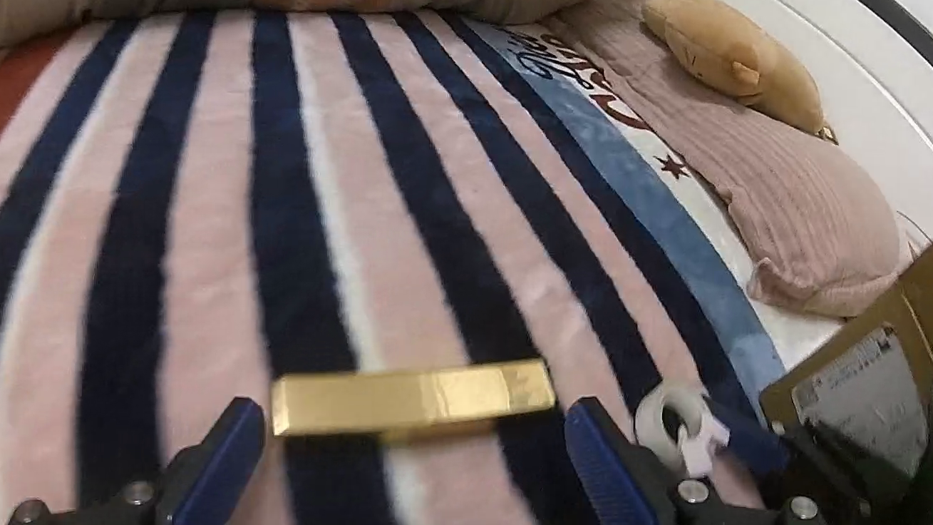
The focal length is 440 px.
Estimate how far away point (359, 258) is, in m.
0.175
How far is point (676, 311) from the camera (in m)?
0.211
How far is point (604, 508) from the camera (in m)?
0.087
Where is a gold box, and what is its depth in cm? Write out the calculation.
Location: (415, 396)
Edges: (410, 371), (414, 437)
Span in pixels = √((414 − 410)² + (437 − 371)²) = 66 px
Physical span ≈ 2.0 cm
Distance from the camera = focal length × physical span ÷ span in pixels = 440 × 2.0 ÷ 66 = 13.3 cm
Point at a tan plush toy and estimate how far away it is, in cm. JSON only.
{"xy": [732, 61], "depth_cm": 29.0}
